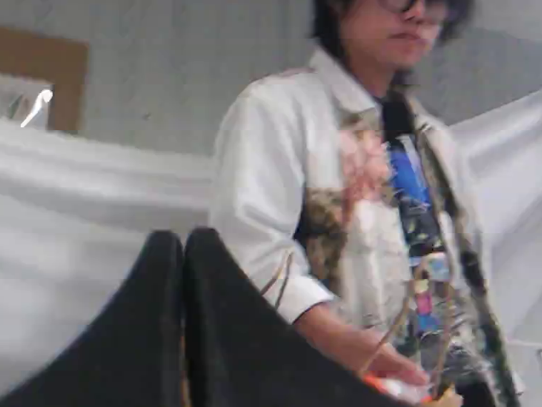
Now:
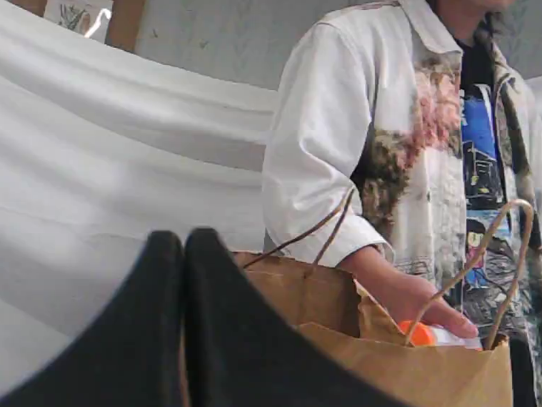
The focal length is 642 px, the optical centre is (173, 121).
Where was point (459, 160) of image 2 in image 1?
[393, 210]
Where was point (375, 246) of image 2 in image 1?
[323, 304]
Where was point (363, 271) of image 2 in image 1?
[314, 330]
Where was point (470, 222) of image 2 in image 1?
[414, 268]
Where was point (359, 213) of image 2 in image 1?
[306, 272]
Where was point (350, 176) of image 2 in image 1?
[293, 236]
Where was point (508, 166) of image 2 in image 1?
[441, 210]
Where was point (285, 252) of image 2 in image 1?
hidden
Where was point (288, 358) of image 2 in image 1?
on the gripper
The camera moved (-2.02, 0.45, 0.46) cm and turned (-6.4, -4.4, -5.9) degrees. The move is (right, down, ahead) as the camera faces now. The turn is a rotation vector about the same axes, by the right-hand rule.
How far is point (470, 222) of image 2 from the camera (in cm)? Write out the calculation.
Match in image 1: (414, 268)
Lens distortion: small
Without the rotation = (414, 268) rotated by (6.4, 4.4, 5.9) degrees = (453, 224)
Shift in x = 453 - 470 = -17 px
Pixels from centre = 453 - 173 = 280 px
Depth = (focal length · move right - pixels from centre · move ahead) / shift = (642 · (-2.02) - 280 · 0.46) / (-17) = (-1296.84 - 128.8) / (-17) = -1425.64 / (-17) = 83.9 cm
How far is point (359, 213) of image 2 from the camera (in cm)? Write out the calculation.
Match in image 1: (306, 272)
Lens distortion: small
Without the rotation = (306, 272) rotated by (6.4, 4.4, 5.9) degrees = (342, 215)
Shift in x = 342 - 359 = -17 px
Pixels from centre = 342 - 173 = 169 px
Depth = (focal length · move right - pixels from centre · move ahead) / shift = (642 · (-2.02) - 169 · 0.46) / (-17) = (-1296.84 - 77.74) / (-17) = -1374.58 / (-17) = 80.9 cm
